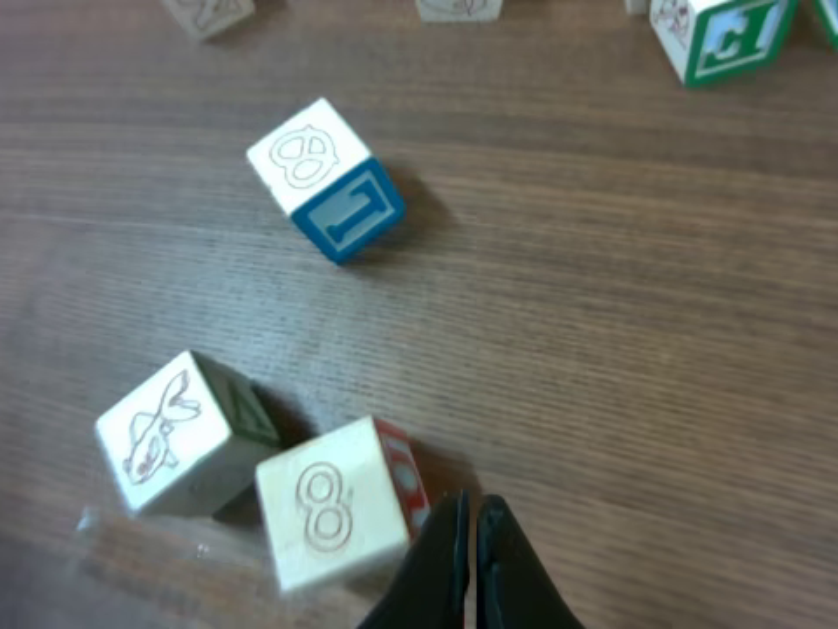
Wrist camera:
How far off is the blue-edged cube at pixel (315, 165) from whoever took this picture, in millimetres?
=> 159 mm
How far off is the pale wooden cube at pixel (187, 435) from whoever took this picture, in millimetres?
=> 137 mm
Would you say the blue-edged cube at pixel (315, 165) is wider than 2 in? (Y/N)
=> N
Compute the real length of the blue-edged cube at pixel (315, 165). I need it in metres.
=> 0.042 m
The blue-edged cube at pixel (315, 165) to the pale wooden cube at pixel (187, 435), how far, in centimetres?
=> 7.9 cm
